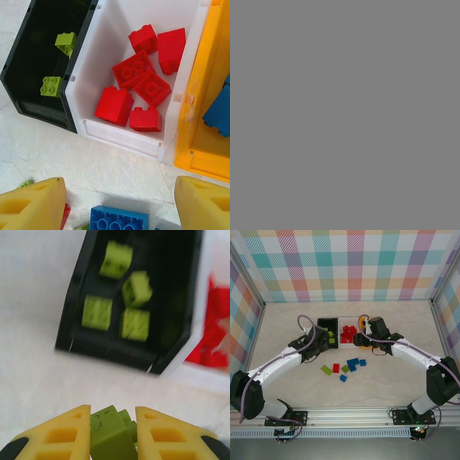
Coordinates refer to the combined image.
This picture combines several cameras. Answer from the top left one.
Prompt: How far would my fingertips travel in a straight line to get to the loose blue lego @ (118, 221) in m? Round it.
Response: 0.14

